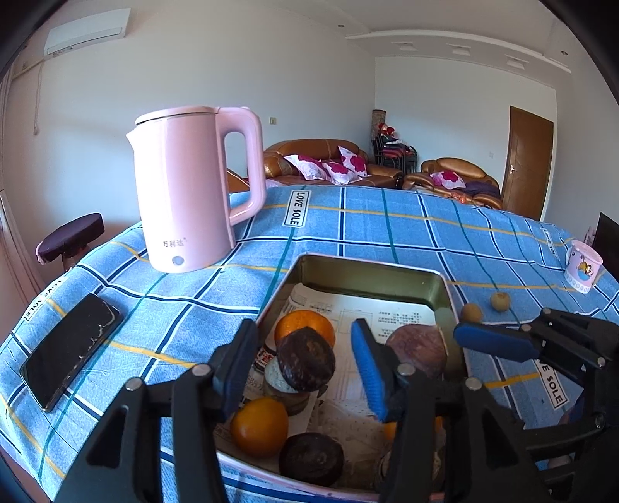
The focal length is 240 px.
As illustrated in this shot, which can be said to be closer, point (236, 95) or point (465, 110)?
point (236, 95)

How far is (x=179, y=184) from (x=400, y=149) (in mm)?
3905

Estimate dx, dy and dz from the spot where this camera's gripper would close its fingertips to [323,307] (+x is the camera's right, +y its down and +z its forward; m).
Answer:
(0.021, 0.008, 0.105)

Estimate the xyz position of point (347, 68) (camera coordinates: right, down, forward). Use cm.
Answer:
(72.5, -317.0, 279.8)

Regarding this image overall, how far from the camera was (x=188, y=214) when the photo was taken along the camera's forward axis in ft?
0.876

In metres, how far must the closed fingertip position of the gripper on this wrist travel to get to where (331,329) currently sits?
0.048

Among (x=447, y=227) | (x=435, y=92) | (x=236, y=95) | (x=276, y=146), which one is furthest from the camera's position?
(x=435, y=92)

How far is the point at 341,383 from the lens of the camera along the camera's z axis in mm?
161

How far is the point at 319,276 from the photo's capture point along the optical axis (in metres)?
0.253

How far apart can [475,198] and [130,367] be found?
3466 millimetres

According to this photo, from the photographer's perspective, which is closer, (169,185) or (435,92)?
(169,185)

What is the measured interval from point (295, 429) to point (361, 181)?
2.738 meters

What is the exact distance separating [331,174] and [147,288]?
238.6 centimetres

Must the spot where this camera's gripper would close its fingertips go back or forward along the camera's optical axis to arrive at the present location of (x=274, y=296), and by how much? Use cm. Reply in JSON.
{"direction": "forward", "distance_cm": 4.9}

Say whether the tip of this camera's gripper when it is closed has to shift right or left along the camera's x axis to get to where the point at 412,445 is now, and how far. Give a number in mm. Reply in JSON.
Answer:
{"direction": "right", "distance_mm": 29}

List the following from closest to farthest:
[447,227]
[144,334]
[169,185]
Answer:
[144,334]
[169,185]
[447,227]

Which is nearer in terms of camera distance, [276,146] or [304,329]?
[304,329]

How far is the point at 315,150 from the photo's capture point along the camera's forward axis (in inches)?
104.18

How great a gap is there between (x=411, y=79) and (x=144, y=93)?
13.645 ft

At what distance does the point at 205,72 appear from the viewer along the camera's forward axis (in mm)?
1564

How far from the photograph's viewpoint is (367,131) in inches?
145.79

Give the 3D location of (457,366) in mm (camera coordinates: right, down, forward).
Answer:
(106, 70, 125)

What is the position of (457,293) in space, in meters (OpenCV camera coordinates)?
(0.192, 0.036, 0.247)

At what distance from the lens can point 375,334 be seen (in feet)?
0.667

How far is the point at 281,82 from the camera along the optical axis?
2199 millimetres

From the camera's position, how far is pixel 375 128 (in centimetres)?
361.0

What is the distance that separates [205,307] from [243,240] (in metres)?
0.164
